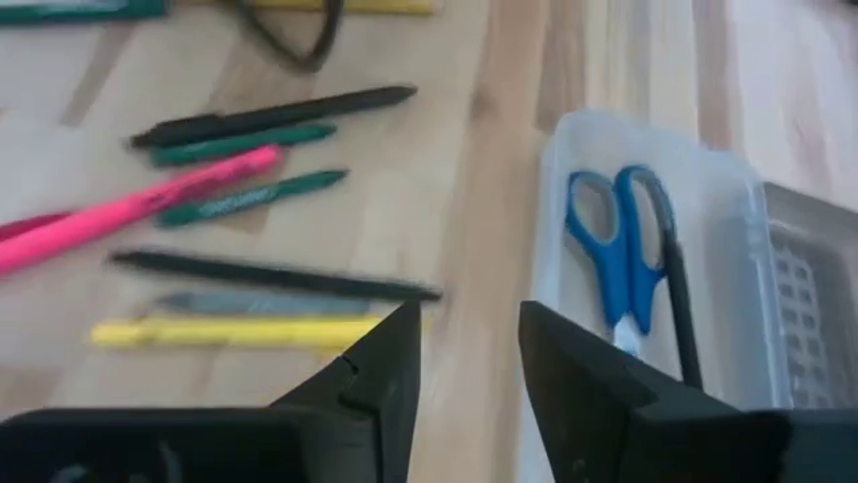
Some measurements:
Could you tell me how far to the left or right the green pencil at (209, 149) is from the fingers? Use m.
It's 0.116 meters left.
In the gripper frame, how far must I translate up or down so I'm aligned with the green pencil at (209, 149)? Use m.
Move the gripper 0.026 meters up.
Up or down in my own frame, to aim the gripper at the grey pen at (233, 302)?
It's down in the gripper's frame.
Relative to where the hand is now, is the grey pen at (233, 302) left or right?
Left for the grey pen at (233, 302).
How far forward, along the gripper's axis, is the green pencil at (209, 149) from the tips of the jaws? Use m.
0.113 meters or so.
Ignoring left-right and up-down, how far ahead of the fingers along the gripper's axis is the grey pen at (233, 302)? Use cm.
Around 7.4 centimeters forward.
